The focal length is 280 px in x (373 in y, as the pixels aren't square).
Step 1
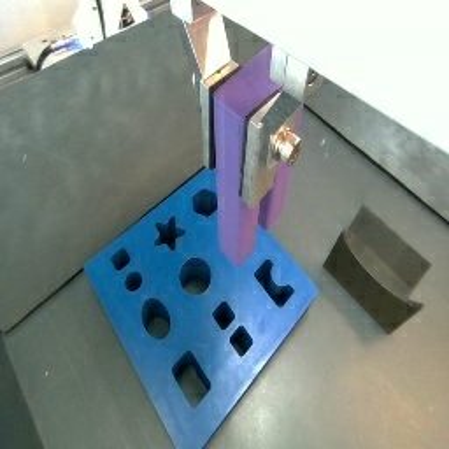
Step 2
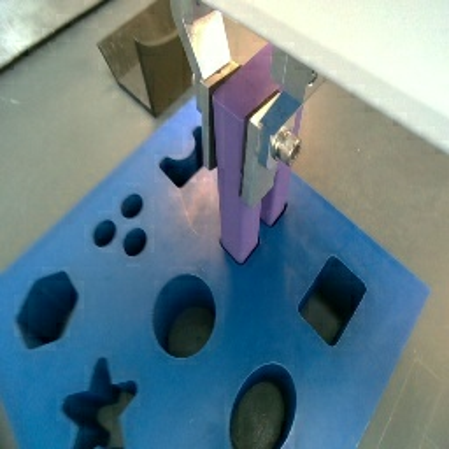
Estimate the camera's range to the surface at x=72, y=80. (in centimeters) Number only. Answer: 37.8
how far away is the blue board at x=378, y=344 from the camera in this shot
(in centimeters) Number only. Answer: 16.8
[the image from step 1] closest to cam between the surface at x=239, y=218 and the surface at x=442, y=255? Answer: surface at x=239, y=218
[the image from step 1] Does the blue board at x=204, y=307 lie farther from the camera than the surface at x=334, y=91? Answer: no
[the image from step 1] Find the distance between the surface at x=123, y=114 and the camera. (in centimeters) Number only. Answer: 42.7
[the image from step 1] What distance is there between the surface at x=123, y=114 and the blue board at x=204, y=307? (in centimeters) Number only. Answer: 25.7
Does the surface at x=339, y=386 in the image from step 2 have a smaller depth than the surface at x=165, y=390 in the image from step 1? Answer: yes
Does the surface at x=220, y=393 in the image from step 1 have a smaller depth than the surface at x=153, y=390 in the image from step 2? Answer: no
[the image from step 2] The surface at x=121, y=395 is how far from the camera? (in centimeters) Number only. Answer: 21.1
